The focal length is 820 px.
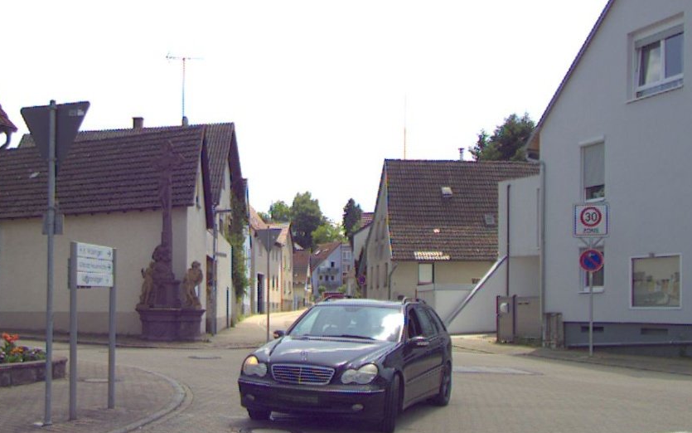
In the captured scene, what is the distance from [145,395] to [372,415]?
3126mm

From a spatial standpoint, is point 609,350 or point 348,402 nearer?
point 348,402

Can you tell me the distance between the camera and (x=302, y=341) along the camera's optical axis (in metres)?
8.72

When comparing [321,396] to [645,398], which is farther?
[645,398]

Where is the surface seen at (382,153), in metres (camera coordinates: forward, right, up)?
(50.50, 1.99, 3.59)

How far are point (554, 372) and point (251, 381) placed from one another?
881cm

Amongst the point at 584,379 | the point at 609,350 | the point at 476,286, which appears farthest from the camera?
the point at 476,286

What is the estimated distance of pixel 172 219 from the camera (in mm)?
24843

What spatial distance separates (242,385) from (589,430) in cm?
392

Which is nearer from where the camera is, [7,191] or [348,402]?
[348,402]

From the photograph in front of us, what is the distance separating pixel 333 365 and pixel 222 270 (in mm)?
31393

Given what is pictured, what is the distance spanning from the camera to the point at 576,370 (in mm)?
17086

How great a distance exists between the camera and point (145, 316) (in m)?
24.2

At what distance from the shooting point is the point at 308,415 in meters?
9.03

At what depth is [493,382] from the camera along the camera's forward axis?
13687mm

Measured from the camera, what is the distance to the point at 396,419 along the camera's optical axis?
371 inches

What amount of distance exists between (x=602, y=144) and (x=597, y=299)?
4.36 metres

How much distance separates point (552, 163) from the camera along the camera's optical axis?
91.2 feet

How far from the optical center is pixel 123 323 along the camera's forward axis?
2513 cm

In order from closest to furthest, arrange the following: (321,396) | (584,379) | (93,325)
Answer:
(321,396) < (584,379) < (93,325)

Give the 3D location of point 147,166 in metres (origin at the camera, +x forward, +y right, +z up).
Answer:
(26.51, -6.53, 1.62)

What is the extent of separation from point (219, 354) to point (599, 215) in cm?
1200

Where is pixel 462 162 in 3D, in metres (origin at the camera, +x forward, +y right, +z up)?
(50.81, 6.64, 2.95)
